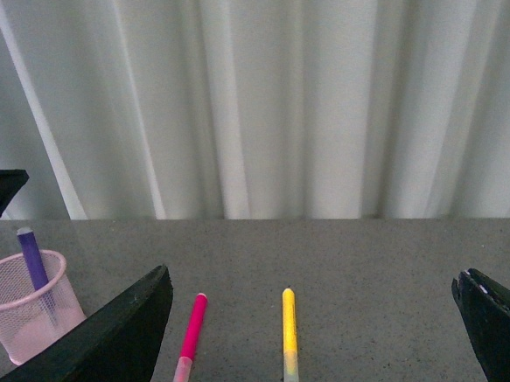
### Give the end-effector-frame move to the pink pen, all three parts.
Left: 11.1cm; down: 27.0cm; forward: 24.9cm.

